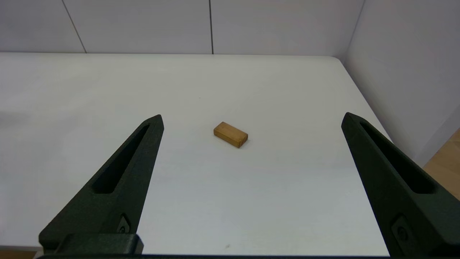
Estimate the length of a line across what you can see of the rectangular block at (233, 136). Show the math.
Real size ≈ 6.0 cm
Endpoints: (215, 127), (245, 142)
Size in pixels = √((245 - 215)² + (142 - 127)²) = 34 px
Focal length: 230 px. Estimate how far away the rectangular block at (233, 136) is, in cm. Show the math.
Distance = focal length · real size / size in pixels = 230 · 6.0 / 34 = 40.6 cm
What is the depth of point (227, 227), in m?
0.29
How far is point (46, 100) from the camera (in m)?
0.51
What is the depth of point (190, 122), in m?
0.45
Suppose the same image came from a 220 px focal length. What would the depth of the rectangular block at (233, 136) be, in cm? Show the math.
Distance = focal length · real size / size in pixels = 220 · 6.0 / 34 = 38.8 cm
